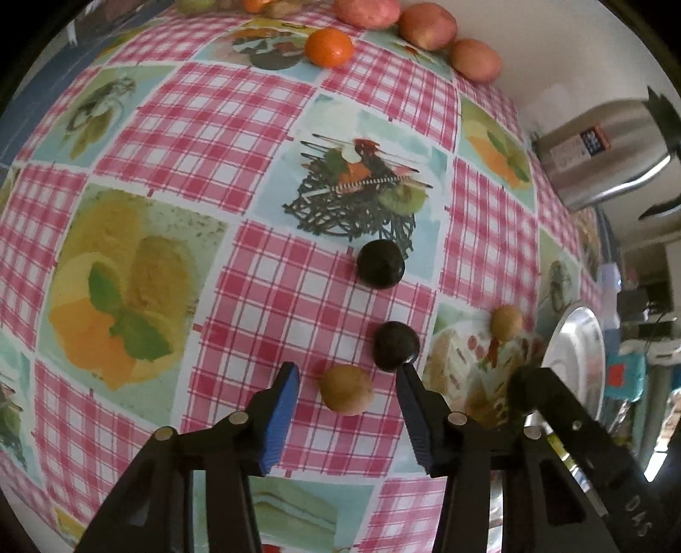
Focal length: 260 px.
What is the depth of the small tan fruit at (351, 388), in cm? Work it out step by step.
Actual size ≈ 2.4 cm
Edge pixels: (321, 396), (371, 384)
Size in pixels = sqrt((371 - 321)^2 + (396 - 384)^2) = 51 px
Depth = focal length * actual size / size in pixels = 260 * 2.4 / 51 = 12.2 cm
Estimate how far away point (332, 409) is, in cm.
12.0
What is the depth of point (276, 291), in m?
0.13
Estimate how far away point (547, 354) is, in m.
0.15
